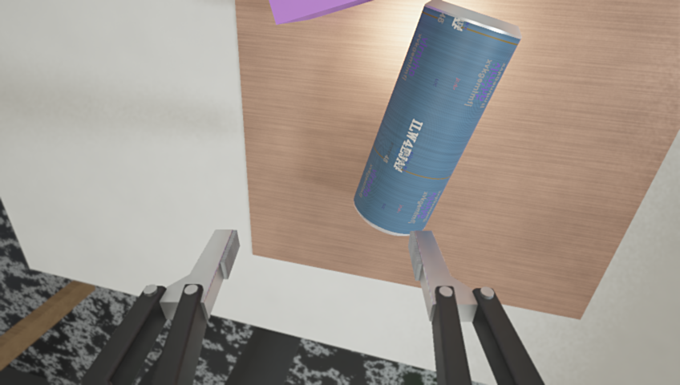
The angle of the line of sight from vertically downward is 30 deg.
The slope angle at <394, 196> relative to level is 8 deg.
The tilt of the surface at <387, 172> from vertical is 62 deg.
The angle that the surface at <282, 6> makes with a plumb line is 90 deg.
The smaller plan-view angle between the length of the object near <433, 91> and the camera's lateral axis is 73 deg.
